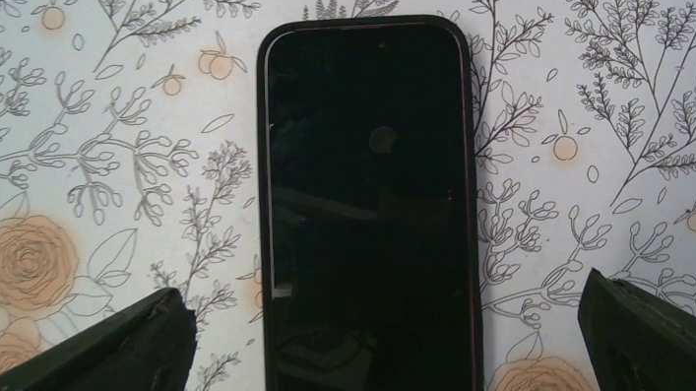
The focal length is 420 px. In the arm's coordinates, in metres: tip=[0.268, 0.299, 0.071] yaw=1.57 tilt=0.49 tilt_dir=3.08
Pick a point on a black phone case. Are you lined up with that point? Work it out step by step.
Black phone case: at (435, 21)
Going straight down, the gripper lands at: (393, 262)
Gap right in the picture ≈ 0.016 m
Gap up in the picture ≈ 0.084 m
Picture right, in the arm's axes = (cos(yaw), sin(yaw)) = (cos(1.57), sin(1.57)) = (0.001, 1.000)
Picture up, in the arm's axes = (-sin(yaw), cos(yaw)) = (-1.000, 0.001)
Move = gap right × picture right + gap up × picture up = 0.016 × (0.001, 1.000) + 0.084 × (-1.000, 0.001) = (-0.084, 0.016) m
Target = tip + move = (0.268, 0.299) + (-0.084, 0.016) = (0.184, 0.315) m
Length of the move = √((-0.084)² + 0.016²) = 0.086 m
Lined up (within 0.02 m)? 0.086 ≥ 0.02, so no
